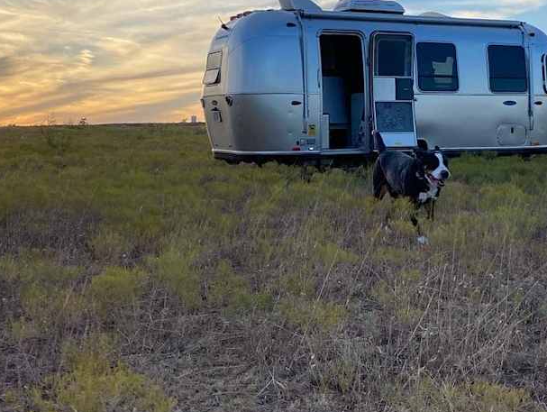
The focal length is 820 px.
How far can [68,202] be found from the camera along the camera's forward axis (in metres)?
12.0

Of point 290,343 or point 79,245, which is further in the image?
point 79,245

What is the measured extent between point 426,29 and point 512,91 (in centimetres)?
237

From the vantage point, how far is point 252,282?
755cm

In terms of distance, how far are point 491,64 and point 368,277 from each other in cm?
1002

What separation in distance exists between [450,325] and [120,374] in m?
2.26

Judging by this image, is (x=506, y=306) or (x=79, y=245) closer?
(x=506, y=306)

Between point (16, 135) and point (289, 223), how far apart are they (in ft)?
63.4

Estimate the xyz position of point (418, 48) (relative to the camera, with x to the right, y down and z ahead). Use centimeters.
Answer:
(283, -308, 1566)

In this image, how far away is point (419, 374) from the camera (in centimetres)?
486

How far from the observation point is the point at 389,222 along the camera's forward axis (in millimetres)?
10141

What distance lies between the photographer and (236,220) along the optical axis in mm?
10481

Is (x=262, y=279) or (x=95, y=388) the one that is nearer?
(x=95, y=388)

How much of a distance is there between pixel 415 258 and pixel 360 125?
8.12m

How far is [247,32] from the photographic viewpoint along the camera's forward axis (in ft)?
48.3

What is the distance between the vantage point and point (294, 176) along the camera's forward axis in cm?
1516

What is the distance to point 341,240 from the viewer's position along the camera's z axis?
30.1ft

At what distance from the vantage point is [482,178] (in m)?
14.2

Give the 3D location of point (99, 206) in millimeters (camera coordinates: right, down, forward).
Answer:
(-2358, -7, 11606)

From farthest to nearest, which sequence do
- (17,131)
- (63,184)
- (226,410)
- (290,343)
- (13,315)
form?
(17,131) → (63,184) → (13,315) → (290,343) → (226,410)

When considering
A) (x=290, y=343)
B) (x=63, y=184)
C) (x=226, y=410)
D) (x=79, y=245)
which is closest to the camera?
(x=226, y=410)

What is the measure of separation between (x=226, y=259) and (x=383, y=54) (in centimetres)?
823

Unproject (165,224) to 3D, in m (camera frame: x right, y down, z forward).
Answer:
(-1.32, 0.21, 10.39)
